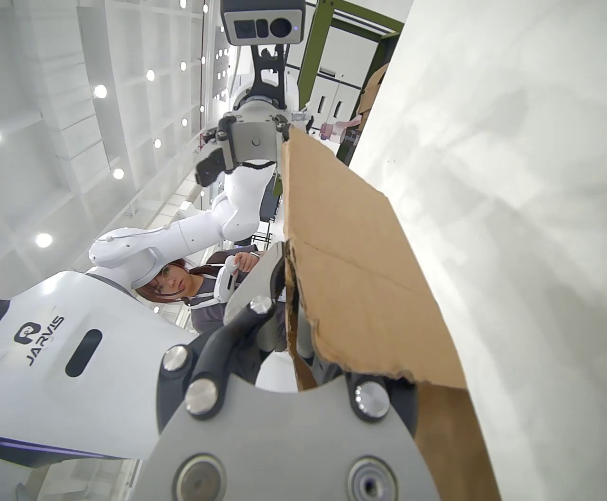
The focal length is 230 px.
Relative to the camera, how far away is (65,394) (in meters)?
0.269

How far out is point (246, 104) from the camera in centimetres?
24.1

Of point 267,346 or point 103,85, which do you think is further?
point 103,85

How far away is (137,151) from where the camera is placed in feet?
16.679

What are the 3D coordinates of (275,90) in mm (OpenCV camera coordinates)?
(-24, -169, 259)

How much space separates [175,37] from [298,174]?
7.472 metres

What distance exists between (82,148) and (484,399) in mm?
5892

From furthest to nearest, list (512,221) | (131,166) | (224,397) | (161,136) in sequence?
(161,136) > (131,166) > (512,221) > (224,397)

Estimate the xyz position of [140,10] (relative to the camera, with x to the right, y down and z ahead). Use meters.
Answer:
(-3.058, -4.406, 4.010)

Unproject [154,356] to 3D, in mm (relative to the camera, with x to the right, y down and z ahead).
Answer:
(-236, 203, 362)

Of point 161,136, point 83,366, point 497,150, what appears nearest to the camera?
point 497,150

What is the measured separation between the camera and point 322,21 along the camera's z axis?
0.669 metres

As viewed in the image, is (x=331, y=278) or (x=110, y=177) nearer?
(x=331, y=278)

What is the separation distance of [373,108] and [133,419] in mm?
748

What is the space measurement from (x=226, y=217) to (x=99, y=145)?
18.287 ft

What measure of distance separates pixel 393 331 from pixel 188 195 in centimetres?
678.2

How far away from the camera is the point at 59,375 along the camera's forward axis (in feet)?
0.893

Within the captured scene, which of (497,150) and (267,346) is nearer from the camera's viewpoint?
(267,346)

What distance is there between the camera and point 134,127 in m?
4.753

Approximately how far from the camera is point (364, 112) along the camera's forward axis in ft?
3.017

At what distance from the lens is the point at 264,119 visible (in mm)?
216

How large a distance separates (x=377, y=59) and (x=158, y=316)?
1196mm

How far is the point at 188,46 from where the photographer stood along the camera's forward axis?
18.538 ft
